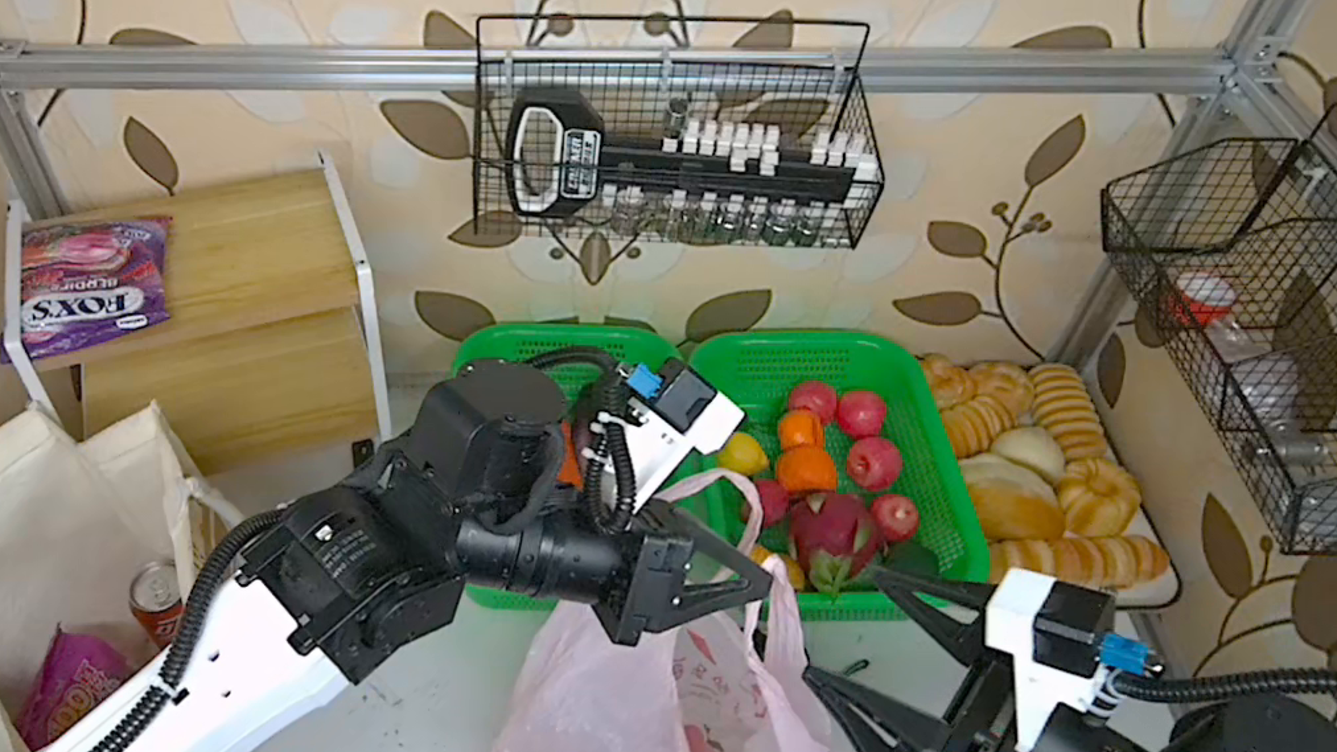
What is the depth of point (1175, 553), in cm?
103.7
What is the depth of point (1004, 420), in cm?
112.2
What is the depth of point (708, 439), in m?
0.519
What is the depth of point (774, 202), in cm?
87.8
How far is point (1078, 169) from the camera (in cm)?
102.4
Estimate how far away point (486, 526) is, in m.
0.499
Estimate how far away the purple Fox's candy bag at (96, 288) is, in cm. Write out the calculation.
True span ≈ 12.6 cm
Opposite edges: (17, 288), (175, 288)
Span in the image = 175 - 17 = 158 px
Focal length ≈ 970 px
Distance = focal length * true span / span in the image = 970 * 12.6 / 158 = 77.4 cm
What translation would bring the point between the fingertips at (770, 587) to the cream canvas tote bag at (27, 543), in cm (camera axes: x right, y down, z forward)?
-56.2, -0.9, 25.3
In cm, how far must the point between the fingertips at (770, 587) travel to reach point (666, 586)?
9.5
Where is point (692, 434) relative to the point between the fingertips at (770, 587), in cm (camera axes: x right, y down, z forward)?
-5.3, -8.7, -4.6
